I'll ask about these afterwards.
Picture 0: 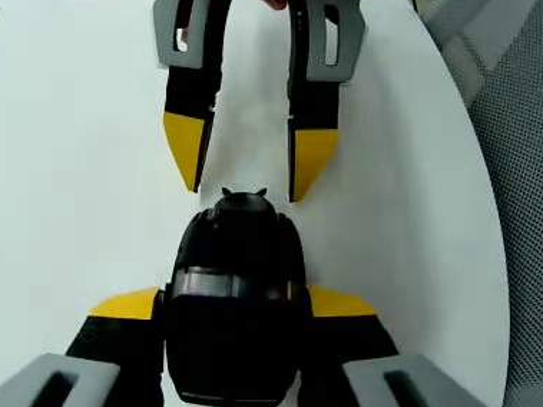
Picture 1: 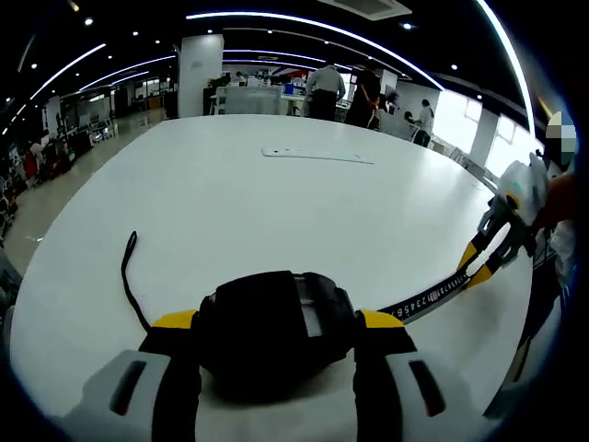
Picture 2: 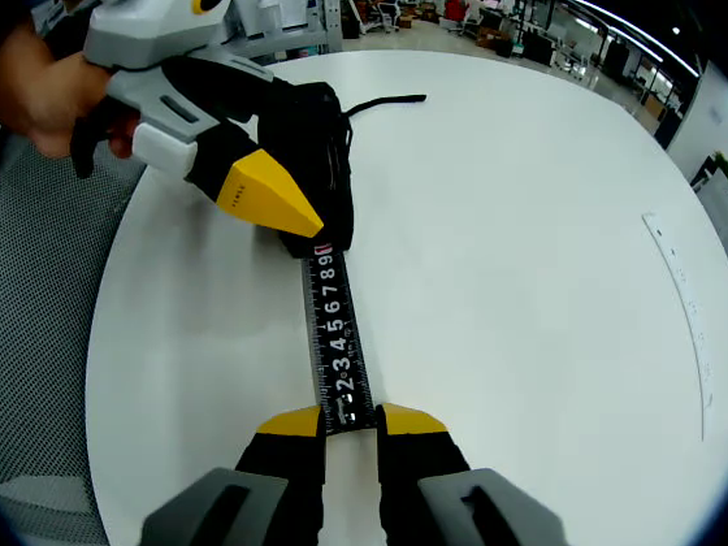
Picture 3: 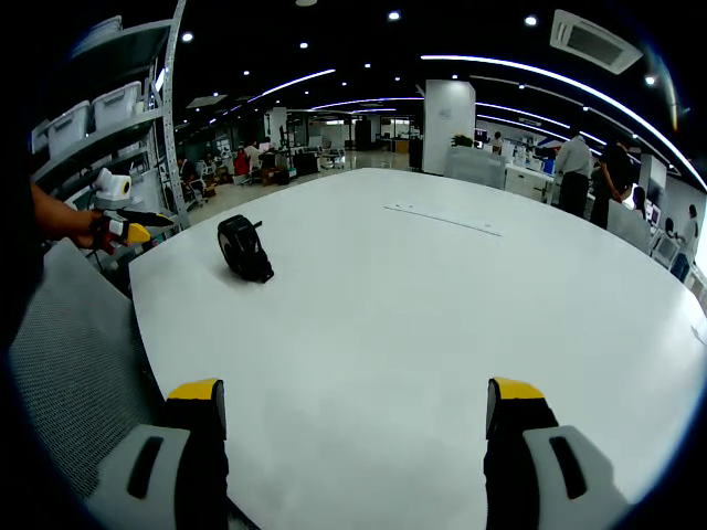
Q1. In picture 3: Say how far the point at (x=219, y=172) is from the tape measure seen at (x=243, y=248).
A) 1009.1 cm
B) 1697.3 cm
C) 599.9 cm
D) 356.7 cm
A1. C

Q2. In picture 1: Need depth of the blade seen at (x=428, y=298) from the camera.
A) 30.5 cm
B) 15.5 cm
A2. B

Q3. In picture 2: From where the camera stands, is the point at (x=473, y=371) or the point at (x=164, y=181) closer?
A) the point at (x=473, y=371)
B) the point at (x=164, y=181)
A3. A

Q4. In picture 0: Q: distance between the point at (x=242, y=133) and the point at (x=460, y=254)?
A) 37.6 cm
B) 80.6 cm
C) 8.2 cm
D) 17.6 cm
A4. D

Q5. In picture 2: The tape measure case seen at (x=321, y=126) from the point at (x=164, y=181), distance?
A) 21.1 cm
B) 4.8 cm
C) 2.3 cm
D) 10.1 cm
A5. A

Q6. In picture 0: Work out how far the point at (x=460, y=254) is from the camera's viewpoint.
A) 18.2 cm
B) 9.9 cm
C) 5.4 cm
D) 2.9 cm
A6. A

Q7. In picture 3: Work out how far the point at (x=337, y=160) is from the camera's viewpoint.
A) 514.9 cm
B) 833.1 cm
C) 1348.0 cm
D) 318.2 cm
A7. A

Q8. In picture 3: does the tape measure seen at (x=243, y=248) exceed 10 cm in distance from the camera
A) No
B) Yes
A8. B

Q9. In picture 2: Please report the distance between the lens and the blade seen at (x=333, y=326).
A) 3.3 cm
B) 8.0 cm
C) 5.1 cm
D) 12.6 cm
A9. D

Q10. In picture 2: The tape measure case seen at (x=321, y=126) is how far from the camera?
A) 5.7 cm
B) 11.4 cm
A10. B

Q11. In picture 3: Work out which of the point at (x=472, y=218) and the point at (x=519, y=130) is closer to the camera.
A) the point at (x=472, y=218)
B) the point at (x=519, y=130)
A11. A

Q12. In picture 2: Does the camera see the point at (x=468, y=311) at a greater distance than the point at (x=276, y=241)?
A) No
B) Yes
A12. A

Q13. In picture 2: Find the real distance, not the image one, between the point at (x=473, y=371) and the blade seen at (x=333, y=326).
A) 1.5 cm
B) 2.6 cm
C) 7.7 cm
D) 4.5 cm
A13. C

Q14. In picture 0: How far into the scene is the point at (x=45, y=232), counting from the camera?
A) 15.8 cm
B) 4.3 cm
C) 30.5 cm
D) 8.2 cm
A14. A

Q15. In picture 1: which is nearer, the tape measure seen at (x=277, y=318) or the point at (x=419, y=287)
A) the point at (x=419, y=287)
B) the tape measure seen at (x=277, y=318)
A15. B

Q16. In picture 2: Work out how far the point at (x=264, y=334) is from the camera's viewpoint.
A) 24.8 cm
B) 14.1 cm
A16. B

